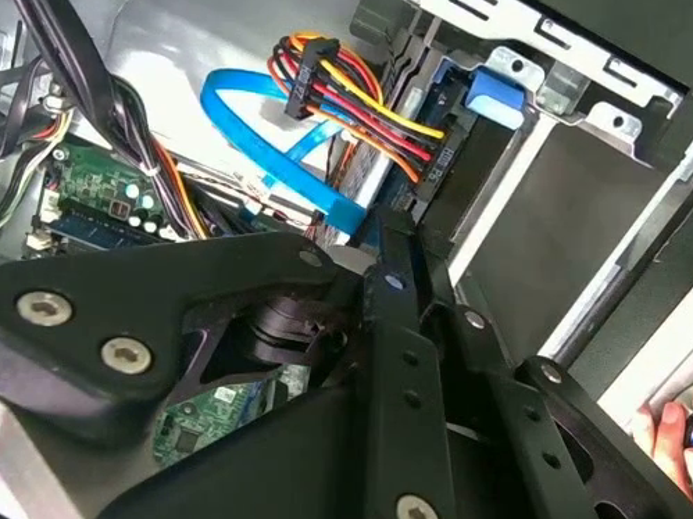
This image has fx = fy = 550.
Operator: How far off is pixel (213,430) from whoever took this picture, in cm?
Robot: 40.1
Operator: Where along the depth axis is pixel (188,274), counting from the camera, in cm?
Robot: 8.9
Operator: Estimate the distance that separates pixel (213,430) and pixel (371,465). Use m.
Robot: 0.365
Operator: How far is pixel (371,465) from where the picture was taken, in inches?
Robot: 2.6
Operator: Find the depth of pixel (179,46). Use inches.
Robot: 11.9
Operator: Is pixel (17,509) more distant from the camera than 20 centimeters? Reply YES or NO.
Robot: NO
